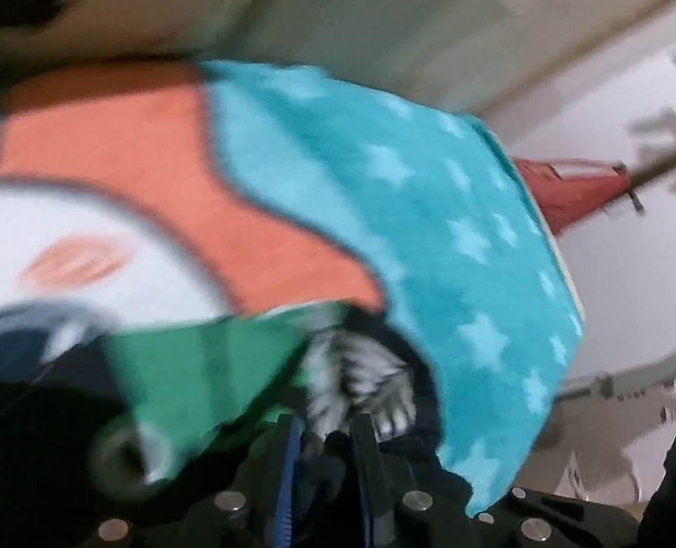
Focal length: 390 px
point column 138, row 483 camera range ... 11.4 cm.
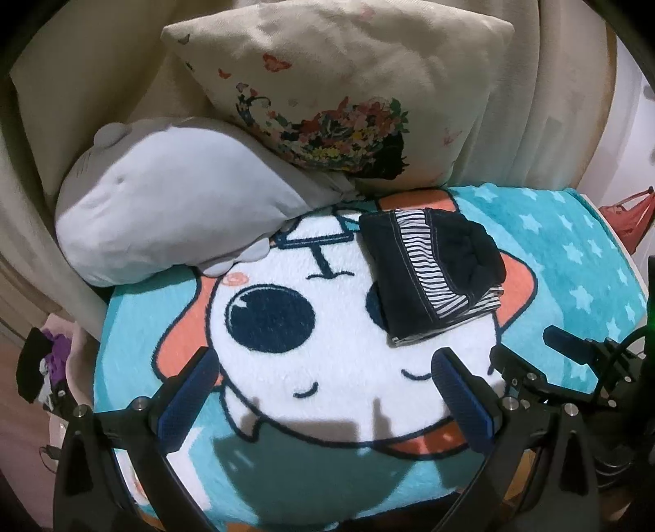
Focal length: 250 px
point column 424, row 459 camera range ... 17.3 cm.
